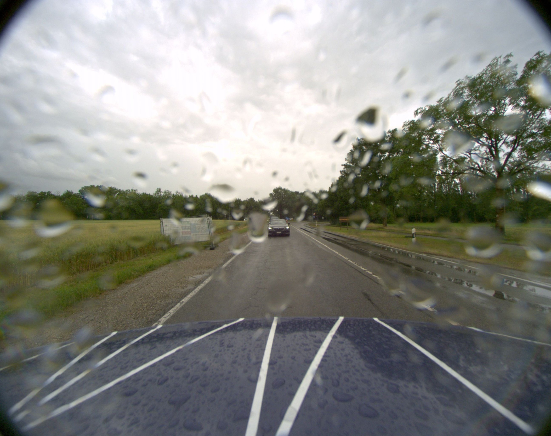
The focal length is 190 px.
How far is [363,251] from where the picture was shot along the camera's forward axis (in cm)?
968

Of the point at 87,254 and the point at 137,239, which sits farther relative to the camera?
the point at 137,239

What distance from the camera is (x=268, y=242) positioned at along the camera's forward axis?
44.5ft

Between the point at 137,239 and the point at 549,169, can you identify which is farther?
the point at 549,169

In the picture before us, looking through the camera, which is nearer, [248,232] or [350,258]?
[350,258]

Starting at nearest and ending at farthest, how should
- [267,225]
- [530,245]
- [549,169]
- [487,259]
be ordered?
[487,259] < [530,245] < [549,169] < [267,225]

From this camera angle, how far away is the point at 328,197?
40.9 meters

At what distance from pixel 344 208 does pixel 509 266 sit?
30685 millimetres

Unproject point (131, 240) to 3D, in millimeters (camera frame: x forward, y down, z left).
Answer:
(10088, 1037, 7541)

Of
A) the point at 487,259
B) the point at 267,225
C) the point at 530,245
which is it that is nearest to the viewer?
the point at 487,259

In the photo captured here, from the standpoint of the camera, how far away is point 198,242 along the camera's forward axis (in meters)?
13.9

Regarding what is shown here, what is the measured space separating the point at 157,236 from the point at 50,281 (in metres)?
6.01

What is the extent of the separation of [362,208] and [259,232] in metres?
22.7

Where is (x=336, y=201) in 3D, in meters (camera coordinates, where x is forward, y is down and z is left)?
(40.67, -4.02, -12.52)

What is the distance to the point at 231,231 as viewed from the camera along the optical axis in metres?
27.1

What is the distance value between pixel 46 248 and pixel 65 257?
1.85 meters

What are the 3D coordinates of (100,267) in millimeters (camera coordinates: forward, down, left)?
(7560, 1833, 6881)

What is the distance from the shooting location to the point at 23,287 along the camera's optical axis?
209 inches

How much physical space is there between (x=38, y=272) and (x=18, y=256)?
0.76 m

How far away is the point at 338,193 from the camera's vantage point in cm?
3870

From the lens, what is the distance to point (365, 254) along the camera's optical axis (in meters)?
8.84

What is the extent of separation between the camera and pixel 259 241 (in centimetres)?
1415

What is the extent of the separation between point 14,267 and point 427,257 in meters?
14.2
